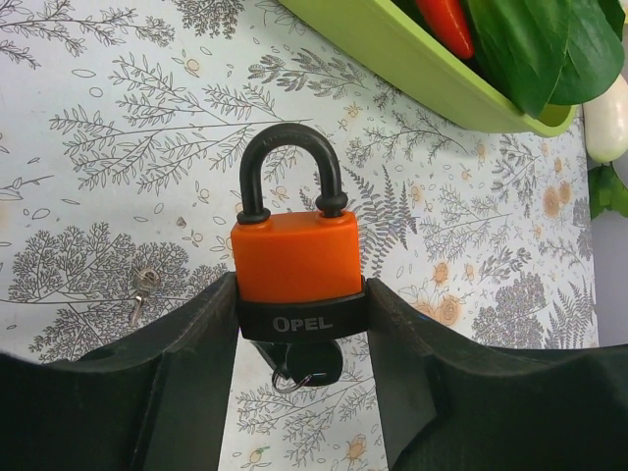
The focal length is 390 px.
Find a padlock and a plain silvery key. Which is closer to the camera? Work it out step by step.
Padlock: pixel (301, 285), depth ~ 12.6 cm
Plain silvery key: pixel (147, 279), depth ~ 22.7 cm
Depths: 12.6 < 22.7
Closer to the camera: padlock
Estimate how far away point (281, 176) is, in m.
0.278
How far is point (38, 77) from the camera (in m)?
0.201
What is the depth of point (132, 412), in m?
0.060
